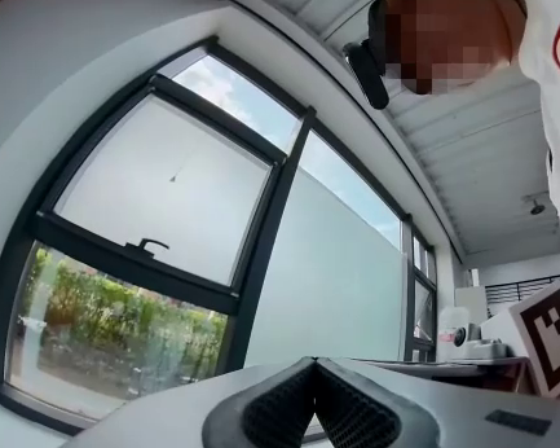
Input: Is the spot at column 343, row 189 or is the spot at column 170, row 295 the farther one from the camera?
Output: the spot at column 343, row 189
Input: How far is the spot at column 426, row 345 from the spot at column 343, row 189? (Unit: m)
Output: 2.08 m
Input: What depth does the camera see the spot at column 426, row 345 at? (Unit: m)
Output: 1.61 m
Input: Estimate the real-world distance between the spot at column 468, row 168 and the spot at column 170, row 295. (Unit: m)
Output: 2.87 m
